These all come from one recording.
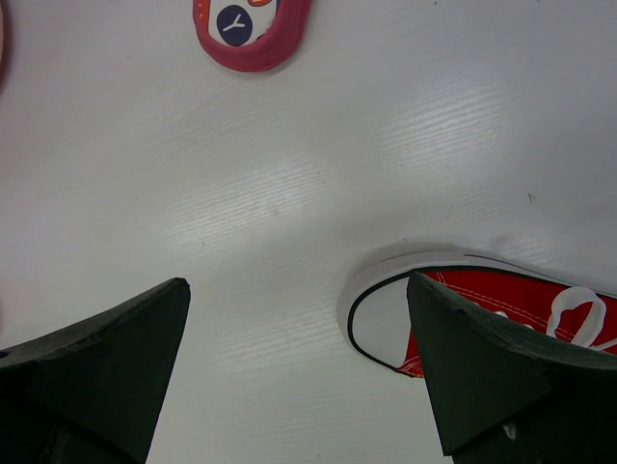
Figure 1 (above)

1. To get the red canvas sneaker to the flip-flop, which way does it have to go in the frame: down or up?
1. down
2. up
2.
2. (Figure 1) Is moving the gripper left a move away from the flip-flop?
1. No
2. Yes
1.
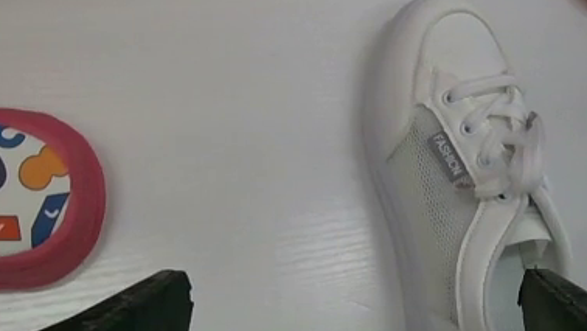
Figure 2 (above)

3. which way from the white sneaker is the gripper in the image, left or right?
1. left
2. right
1.
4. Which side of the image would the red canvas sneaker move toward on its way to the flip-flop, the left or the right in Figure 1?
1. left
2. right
1.
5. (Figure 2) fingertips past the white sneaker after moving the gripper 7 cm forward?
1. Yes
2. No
2.
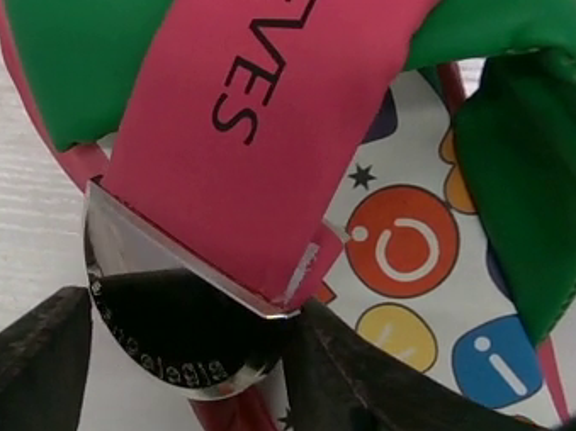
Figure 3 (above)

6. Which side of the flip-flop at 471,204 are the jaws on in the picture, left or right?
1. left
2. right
1.
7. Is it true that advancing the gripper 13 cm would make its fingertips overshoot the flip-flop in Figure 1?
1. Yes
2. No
2.
